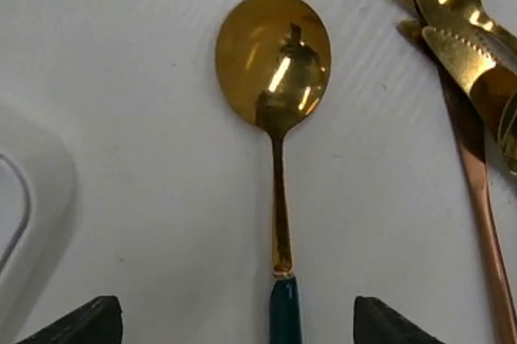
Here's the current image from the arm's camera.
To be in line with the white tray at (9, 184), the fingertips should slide 9 cm to the left.
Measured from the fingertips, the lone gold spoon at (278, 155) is 8 cm away.
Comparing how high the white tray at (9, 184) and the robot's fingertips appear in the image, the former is higher.
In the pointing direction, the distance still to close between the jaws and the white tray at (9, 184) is 7 cm.
